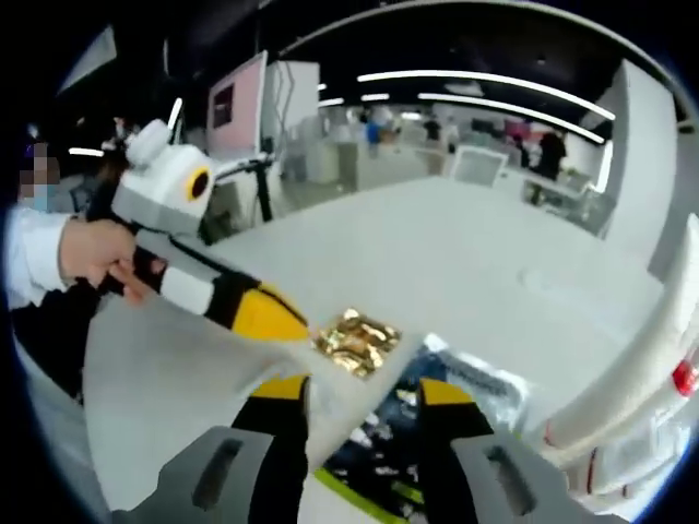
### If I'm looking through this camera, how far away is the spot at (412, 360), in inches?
7 inches

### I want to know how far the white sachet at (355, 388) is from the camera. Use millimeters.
169 millimeters

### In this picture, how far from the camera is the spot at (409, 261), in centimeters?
33 centimeters

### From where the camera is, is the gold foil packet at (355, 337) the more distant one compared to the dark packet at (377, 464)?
yes

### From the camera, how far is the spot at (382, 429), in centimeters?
14 centimeters

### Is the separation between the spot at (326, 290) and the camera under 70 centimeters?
yes

